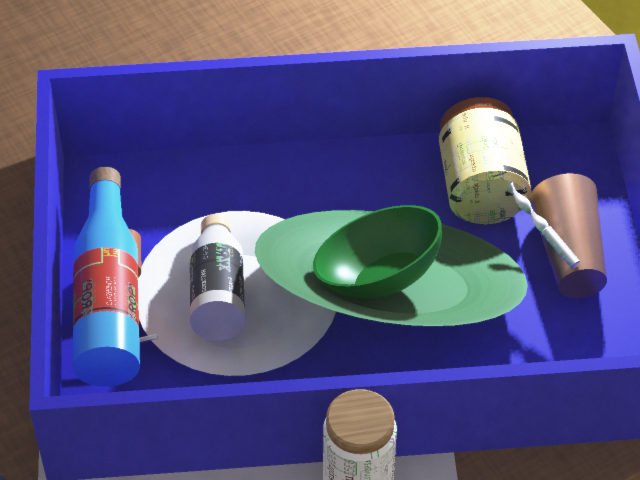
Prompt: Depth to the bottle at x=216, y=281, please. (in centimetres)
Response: Approx. 162 cm.

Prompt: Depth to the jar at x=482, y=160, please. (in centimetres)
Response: Approx. 170 cm.

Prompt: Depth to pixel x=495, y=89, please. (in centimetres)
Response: Approx. 178 cm.

